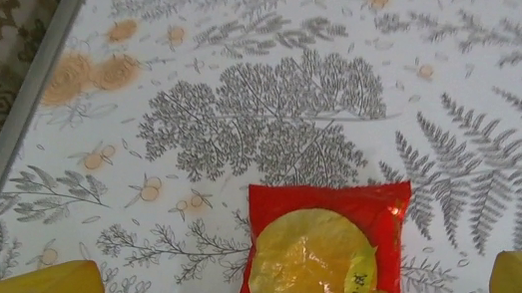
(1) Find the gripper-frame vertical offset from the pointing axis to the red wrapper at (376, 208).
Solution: down by 0.045 meters
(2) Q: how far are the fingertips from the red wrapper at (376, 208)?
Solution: 0.106 meters
